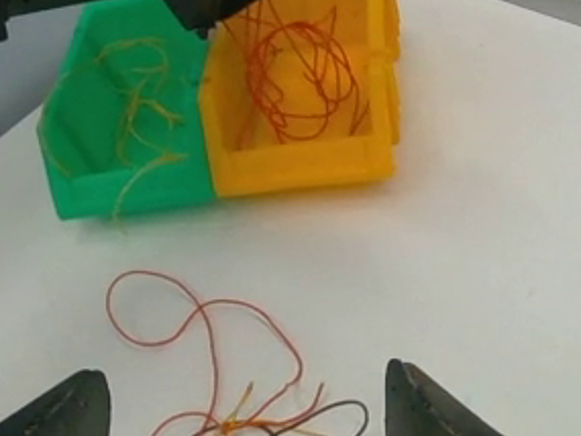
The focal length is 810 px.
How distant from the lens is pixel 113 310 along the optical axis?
1.742 feet

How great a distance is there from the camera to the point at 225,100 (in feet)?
1.79

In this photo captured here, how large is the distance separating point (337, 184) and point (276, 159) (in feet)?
0.14

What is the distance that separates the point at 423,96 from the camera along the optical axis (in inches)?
23.07

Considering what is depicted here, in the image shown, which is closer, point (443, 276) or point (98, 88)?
point (443, 276)

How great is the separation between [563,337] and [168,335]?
9.27 inches

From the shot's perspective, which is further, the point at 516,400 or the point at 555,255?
the point at 555,255

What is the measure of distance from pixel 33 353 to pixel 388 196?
25.6 cm

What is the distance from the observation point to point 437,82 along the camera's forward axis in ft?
1.94

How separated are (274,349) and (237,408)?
43mm

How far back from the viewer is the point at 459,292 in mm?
466

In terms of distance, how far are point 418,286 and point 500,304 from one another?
49mm

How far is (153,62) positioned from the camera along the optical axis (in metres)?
0.64

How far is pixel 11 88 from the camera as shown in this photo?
0.72 m

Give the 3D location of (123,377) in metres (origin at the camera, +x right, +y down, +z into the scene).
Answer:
(-0.103, 0.099, 0.491)

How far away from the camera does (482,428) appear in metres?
0.11

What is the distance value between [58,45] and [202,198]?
0.925 ft

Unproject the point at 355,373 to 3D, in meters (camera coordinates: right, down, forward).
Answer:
(0.037, 0.088, 0.449)

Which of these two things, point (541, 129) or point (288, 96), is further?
point (288, 96)

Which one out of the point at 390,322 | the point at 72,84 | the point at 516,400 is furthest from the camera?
the point at 72,84

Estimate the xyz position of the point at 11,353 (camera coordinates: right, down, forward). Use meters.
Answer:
(-0.187, 0.091, 0.531)

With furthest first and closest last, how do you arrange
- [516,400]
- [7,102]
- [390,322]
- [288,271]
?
1. [7,102]
2. [288,271]
3. [390,322]
4. [516,400]

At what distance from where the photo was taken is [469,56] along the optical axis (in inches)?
23.66
